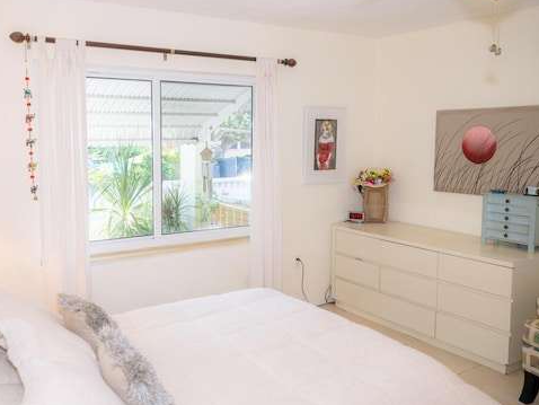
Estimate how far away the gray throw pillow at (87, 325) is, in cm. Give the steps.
Endpoints: (57, 294), (117, 328)
Real span ≈ 29.9 cm
Span in pixels = √((117 − 57)² + (328 − 294)²) = 69 px
Focal length ≈ 470 px
Distance = focal length × real span ÷ span in pixels = 470 × 29.9 ÷ 69 = 203.7 cm
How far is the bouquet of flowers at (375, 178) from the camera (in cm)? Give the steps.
Endpoints: (352, 184), (391, 171)
Real span ≈ 37.9 cm
Span in pixels = √((391 − 352)² + (184 − 171)²) = 41 px
Distance = focal length × real span ÷ span in pixels = 470 × 37.9 ÷ 41 = 434.5 cm
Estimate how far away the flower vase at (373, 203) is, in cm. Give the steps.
Endpoints: (375, 186), (375, 223)
Real span ≈ 34.4 cm
Span in pixels = 223 − 186 = 37 px
Distance = focal length × real span ÷ span in pixels = 470 × 34.4 ÷ 37 = 437.0 cm
